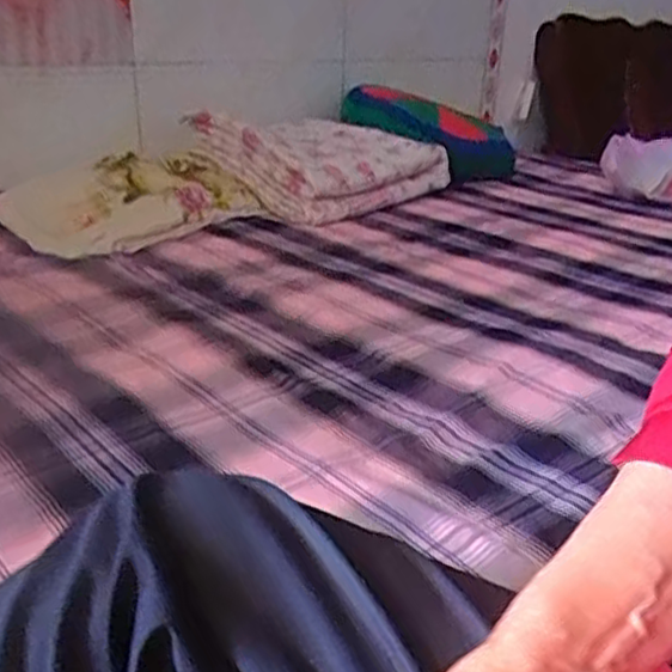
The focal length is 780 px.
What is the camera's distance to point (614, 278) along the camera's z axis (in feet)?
3.972

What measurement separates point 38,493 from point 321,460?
0.247 metres

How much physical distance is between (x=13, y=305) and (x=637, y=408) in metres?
0.825

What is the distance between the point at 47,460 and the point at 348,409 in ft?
0.974

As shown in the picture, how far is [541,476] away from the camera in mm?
705

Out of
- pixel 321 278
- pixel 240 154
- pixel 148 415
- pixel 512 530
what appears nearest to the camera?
pixel 512 530

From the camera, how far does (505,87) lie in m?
2.240

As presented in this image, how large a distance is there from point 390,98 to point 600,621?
1752 mm

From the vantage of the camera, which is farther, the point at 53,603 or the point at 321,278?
the point at 321,278

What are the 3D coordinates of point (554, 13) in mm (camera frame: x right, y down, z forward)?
(636, -933, 2308)

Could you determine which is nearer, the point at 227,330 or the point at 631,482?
the point at 631,482

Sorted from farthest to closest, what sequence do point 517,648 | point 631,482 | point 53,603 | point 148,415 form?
point 148,415 → point 53,603 → point 631,482 → point 517,648

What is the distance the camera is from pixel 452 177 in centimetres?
169.0

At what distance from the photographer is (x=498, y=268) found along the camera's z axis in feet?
4.169

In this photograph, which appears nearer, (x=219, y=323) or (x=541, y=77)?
(x=219, y=323)

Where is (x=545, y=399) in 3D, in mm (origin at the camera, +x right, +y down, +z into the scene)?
(227, 69, 832)

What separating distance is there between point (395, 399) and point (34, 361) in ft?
1.385

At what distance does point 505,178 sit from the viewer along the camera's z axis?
6.131 feet

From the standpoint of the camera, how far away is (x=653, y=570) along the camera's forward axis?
295 mm

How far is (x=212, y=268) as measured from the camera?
4.126ft

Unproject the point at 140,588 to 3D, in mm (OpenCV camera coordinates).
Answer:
(-88, 114, 352)

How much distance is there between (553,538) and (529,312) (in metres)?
0.515

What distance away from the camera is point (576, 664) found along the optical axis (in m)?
0.272
